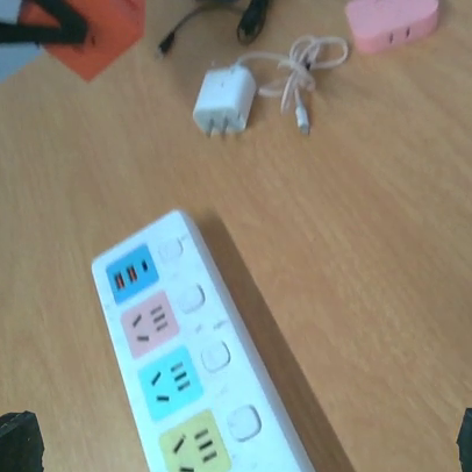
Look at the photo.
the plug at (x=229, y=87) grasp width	4 cm
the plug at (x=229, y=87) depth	36 cm
